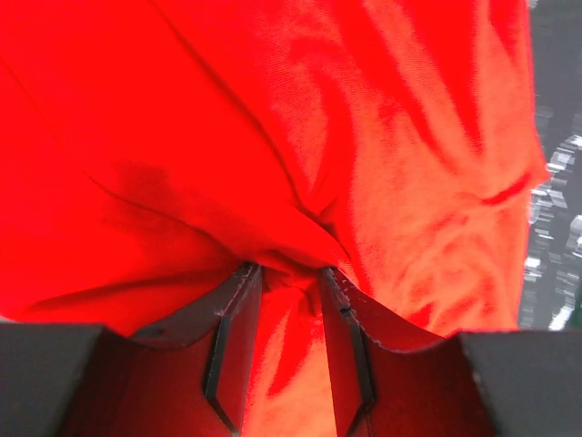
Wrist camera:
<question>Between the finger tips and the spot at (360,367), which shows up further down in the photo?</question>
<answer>the spot at (360,367)</answer>
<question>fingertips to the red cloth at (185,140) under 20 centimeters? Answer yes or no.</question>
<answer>yes</answer>
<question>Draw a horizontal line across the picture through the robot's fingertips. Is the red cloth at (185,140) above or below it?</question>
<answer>above</answer>
